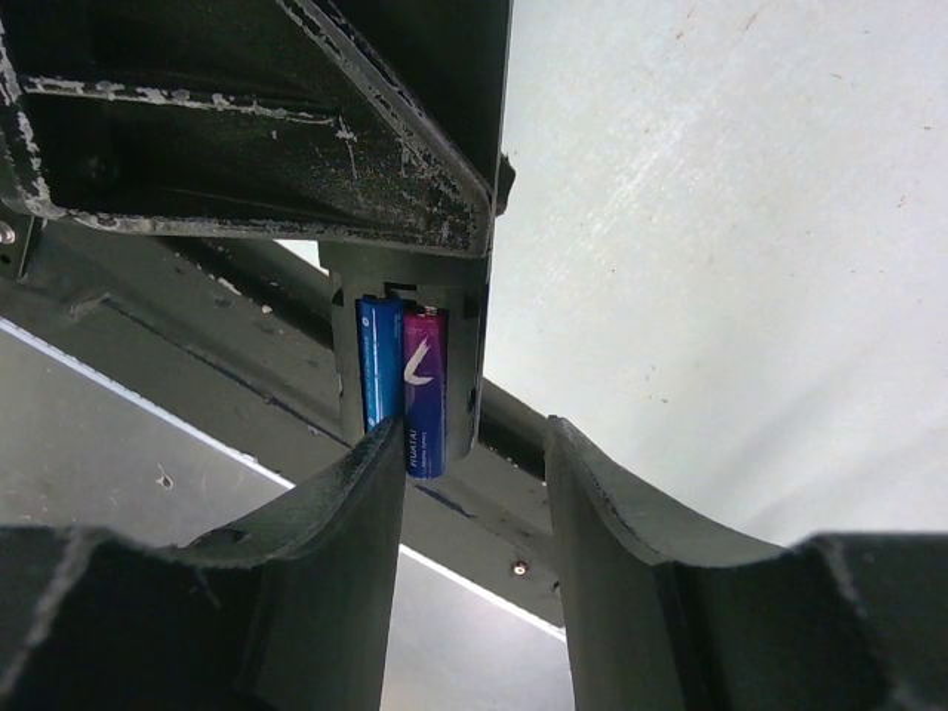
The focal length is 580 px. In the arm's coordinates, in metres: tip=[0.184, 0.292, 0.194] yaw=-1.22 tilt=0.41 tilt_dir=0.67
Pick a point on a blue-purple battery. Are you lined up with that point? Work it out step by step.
Blue-purple battery: pixel (425, 325)
Spot straight below the gripper: (524, 231)
Offset right in the picture ≈ -0.011 m
Offset up in the picture ≈ 0.029 m, ignoring height (the point only appears below the landing spot because of the viewpoint)
Picture right, in the arm's axes = (cos(yaw), sin(yaw)) = (cos(-1.22), sin(-1.22)) = (0.344, -0.939)
Picture up, in the arm's axes = (-sin(yaw), cos(yaw)) = (0.939, 0.344)
Move = offset right × picture right + offset up × picture up = -0.011 × (0.344, -0.939) + 0.029 × (0.939, 0.344) = (0.023, 0.020) m
Goal = tip + move = (0.184, 0.292) + (0.023, 0.020) = (0.207, 0.312) m
Distance to move = √(0.023² + 0.020²) = 0.030 m
Lined up (within 0.02 m)? 0.030 ≥ 0.02, so no
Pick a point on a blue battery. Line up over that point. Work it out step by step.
Blue battery: pixel (379, 314)
Spot straight below the gripper: (524, 231)
Offset right in the picture ≈ -0.021 m
Offset up in the picture ≈ 0.033 m, ignoring height (the point only appears below the landing spot because of the viewpoint)
Picture right, in the arm's axes = (cos(yaw), sin(yaw)) = (cos(-1.22), sin(-1.22)) = (0.344, -0.939)
Picture up, in the arm's axes = (-sin(yaw), cos(yaw)) = (0.939, 0.344)
Move = offset right × picture right + offset up × picture up = -0.021 × (0.344, -0.939) + 0.033 × (0.939, 0.344) = (0.024, 0.031) m
Goal = tip + move = (0.184, 0.292) + (0.024, 0.031) = (0.208, 0.323) m
Distance to move = √(0.024² + 0.031²) = 0.039 m
Already lined up (within 0.02 m)? 0.039 ≥ 0.02, so no
